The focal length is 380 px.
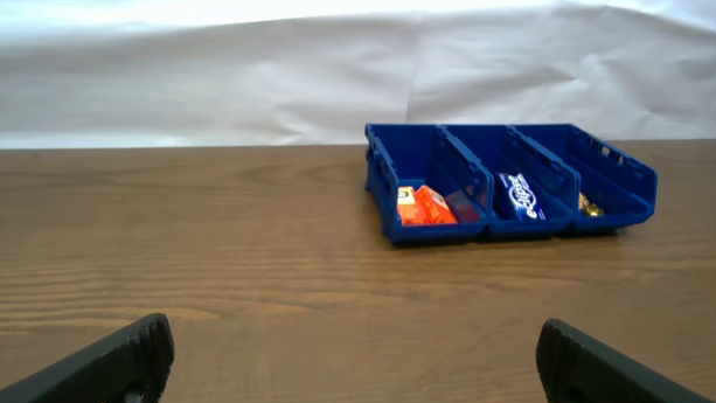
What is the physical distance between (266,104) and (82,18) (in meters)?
0.25

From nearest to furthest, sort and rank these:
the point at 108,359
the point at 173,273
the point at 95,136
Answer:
the point at 108,359
the point at 173,273
the point at 95,136

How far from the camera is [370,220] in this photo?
1.459 ft

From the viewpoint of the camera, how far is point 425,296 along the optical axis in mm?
347

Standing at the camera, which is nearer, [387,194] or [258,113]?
[387,194]

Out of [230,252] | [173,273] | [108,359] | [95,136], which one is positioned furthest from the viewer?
[95,136]

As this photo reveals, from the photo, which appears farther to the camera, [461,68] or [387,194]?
[461,68]

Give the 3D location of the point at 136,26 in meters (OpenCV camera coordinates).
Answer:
(-0.293, -0.231, 0.486)

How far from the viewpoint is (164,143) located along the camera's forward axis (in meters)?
0.57

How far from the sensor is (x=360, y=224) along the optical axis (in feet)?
1.43

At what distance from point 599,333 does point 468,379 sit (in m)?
0.13

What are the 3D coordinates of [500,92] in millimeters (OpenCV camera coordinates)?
(231, -177, 621)

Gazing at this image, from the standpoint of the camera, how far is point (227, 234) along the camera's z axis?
40.5 centimetres

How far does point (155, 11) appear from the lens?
481mm

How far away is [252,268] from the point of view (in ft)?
1.20

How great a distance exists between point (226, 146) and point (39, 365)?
387 mm

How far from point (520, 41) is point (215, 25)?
44.5cm

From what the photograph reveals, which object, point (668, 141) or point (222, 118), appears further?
point (668, 141)

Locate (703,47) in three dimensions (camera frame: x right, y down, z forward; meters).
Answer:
(0.576, -0.257, 0.645)

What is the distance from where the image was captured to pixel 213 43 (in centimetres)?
51.0

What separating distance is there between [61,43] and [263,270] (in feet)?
1.40

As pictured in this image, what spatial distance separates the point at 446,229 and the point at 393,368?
0.519 ft

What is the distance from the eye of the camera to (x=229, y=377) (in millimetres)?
266
